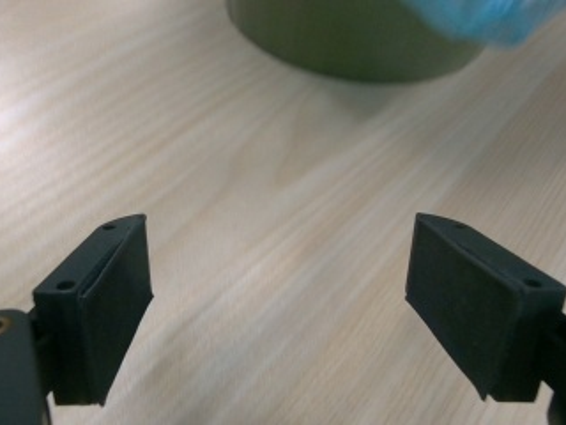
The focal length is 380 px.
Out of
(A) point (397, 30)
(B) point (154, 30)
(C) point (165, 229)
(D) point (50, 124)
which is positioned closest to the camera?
(C) point (165, 229)

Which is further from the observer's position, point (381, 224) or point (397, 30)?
point (397, 30)

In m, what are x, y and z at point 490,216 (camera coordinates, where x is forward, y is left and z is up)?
(0.158, -0.081, -0.002)

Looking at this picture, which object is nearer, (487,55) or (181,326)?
(181,326)

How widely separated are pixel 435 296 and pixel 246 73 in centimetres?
14.8

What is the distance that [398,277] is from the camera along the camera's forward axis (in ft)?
0.45

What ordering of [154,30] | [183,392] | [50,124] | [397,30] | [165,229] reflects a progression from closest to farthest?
[183,392], [165,229], [50,124], [397,30], [154,30]

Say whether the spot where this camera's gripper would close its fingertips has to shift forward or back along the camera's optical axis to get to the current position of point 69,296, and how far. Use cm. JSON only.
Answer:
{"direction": "back", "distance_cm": 5.2}

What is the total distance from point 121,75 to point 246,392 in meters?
0.16

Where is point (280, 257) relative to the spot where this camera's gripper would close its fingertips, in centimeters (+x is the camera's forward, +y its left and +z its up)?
(2.3, 0.2, -0.9)

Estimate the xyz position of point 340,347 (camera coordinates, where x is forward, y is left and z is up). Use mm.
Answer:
(121, -18, -42)

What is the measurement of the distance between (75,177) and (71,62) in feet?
0.25

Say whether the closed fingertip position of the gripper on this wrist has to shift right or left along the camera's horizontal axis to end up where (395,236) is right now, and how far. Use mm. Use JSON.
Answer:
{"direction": "right", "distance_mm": 41}

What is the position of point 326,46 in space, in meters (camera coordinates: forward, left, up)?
(0.189, -0.021, 0.081)

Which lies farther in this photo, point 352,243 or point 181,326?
point 352,243

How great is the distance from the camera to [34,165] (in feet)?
0.48

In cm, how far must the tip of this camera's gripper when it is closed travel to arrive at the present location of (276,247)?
2.6

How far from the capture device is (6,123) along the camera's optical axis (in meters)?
0.16

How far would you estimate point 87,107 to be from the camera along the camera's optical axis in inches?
6.61

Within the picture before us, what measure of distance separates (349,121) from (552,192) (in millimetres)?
89

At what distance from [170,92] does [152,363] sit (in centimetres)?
12.5

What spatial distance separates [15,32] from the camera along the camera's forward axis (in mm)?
193

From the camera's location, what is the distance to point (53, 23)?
0.660 ft

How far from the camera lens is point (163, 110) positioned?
172mm

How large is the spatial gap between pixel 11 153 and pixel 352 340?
0.15m

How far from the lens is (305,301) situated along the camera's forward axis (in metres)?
0.13

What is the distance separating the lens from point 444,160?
0.565 ft
